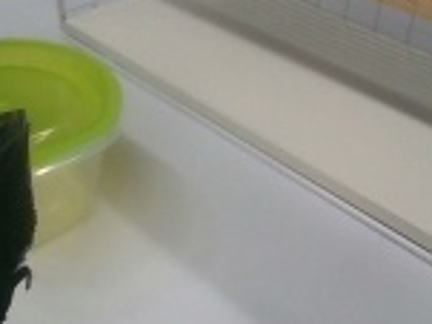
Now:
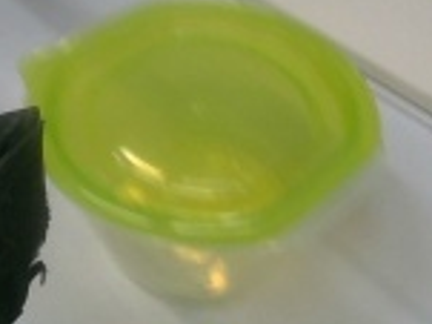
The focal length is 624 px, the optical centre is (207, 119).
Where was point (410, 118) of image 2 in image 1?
[362, 225]
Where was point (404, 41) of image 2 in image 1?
[355, 155]
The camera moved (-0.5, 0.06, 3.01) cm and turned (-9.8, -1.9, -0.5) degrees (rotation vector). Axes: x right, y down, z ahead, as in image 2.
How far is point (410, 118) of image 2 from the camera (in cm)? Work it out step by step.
Match in image 1: (362, 225)
Lens distortion: small
Without the rotation = (362, 225) rotated by (9.8, 1.9, 0.5) degrees = (381, 119)
Parallax in x = 381 - 410 = -29 px
Pixels from centre = 381 - 207 = 174 px
Depth = (focal length * move right - pixels from centre * move ahead) / parallax = (624 * (-0.5) - 174 * 3.01) / (-29) = (-312 - 523.74) / (-29) = -835.74 / (-29) = 28.8 cm
